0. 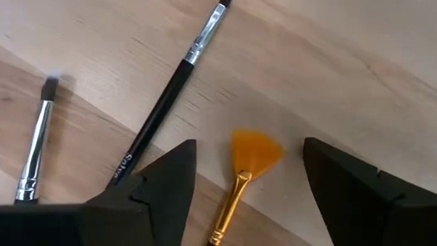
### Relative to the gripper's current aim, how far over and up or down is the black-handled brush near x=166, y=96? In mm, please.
left 36 mm and up 22 mm

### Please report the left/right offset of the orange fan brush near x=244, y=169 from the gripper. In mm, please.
left 5 mm

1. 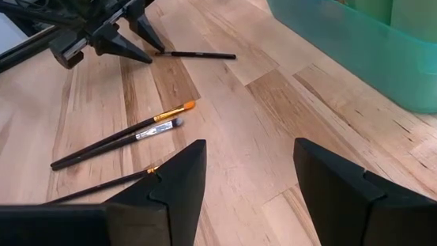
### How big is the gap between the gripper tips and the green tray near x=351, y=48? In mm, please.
144 mm

